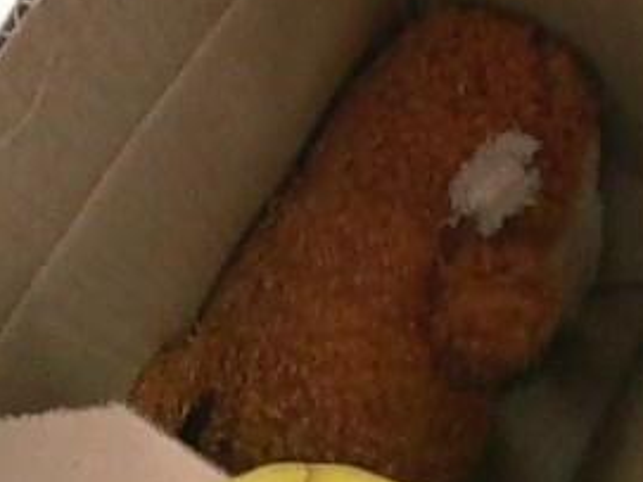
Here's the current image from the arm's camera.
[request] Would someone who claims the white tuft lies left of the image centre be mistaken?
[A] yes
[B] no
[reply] A
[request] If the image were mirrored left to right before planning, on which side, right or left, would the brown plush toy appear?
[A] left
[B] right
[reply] A
